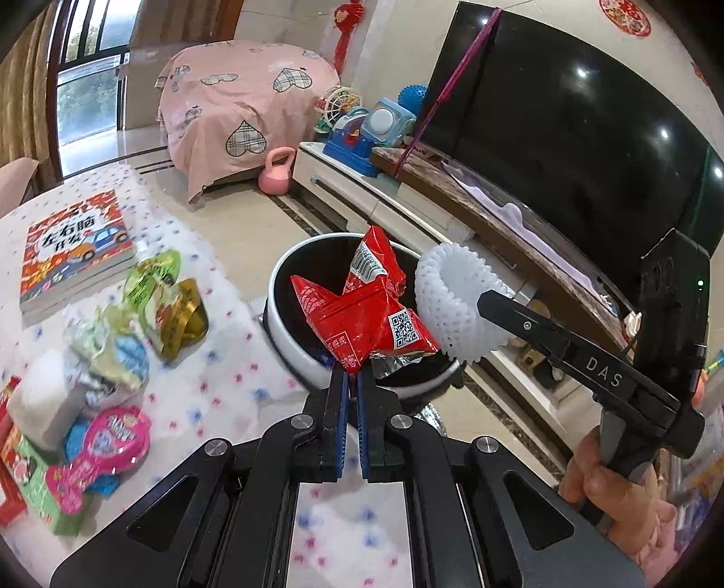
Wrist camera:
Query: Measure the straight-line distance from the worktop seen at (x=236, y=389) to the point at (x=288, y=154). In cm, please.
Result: 137.5 cm.
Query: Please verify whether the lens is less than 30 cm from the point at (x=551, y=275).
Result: No.
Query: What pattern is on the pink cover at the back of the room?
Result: Hearts, some of them checked
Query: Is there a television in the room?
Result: Yes, there is.
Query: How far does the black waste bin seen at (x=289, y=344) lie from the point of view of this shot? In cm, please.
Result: 20.5 cm.
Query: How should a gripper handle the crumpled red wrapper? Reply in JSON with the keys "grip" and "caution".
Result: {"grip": "pinch a fold of the wrapper between the jaw tips", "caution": "it is light and flimsy, so keep hold until it is over the place where it should drop"}
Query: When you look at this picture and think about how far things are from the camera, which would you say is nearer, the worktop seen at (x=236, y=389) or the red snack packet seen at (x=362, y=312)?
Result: The red snack packet.
